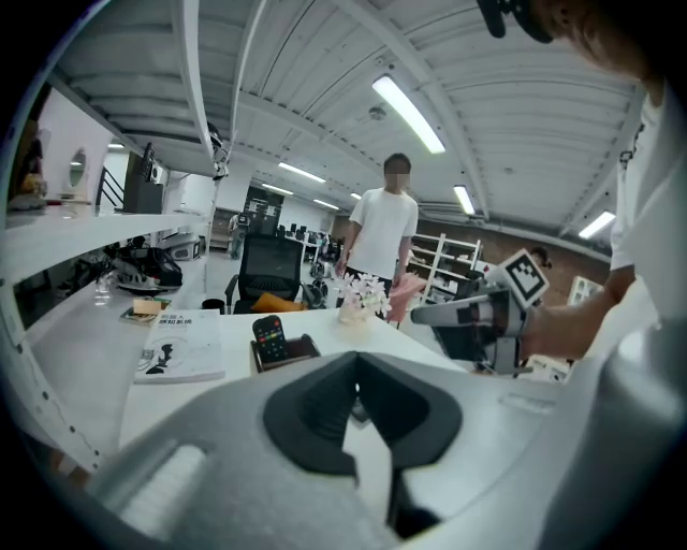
What depth would a depth sensor at the camera report for point (x=411, y=179)? [m] 3.35
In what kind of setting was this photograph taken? An indoor workshop or office space.
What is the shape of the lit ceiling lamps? Long and rectangular.
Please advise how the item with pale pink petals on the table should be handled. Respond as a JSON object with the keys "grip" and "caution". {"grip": "Hold it gently by its base rather than by the petals.", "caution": "Keep it upright and avoid crushing or snagging the blossoms."}
What depth would a depth sensor at the camera report for the black remote control located at (x=268, y=336)? [m] 0.23
Let me know the depth of point (x=258, y=249). [m] 1.21
How far away does point (x=347, y=201) sit from the point where this was shot? [m] 5.27
